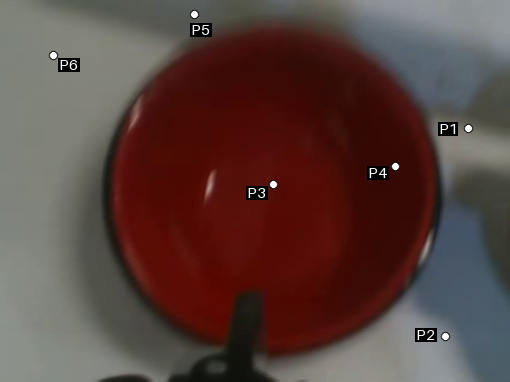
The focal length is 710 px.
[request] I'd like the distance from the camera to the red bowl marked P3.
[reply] 37.6 centimeters
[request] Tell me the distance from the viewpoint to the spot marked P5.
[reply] 41.0 centimeters
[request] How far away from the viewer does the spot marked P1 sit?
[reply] 39.2 centimeters
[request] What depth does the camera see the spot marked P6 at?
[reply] 40.2 centimeters
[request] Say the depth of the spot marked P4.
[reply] 34.8 centimeters
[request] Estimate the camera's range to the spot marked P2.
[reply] 35.9 centimeters
